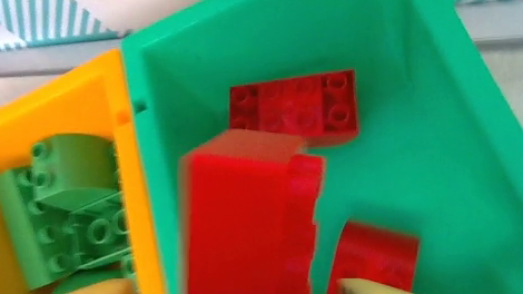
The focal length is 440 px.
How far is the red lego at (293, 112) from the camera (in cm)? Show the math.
Physical size ≈ 6.0 cm
Endpoints: (230, 120), (356, 105)
Apparent size = sqrt((356 - 230)^2 + (120 - 105)^2) = 127 px
Depth = focal length * physical size / apparent size = 440 * 6.0 / 127 = 20.8 cm
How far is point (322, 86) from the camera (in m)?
0.21
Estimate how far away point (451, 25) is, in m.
0.14
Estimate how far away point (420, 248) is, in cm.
19.1
